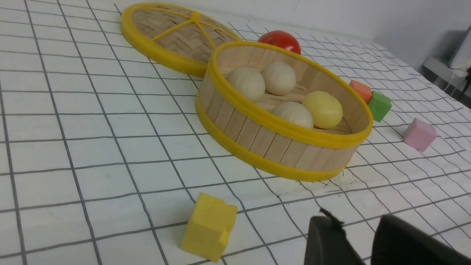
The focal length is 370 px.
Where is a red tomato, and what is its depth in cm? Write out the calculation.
Position in the image: (278, 38)
Opposite edges: (264, 34), (299, 45)
Size in pixels = sqrt((299 - 264)^2 + (45 - 34)^2) = 37 px
Real size: about 5.9 cm
Distance from the camera = focal length * real size / size in pixels = 370 * 5.9 / 37 = 59.0 cm
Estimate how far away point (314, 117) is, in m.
0.467
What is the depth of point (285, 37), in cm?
58.3
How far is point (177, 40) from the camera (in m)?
0.552
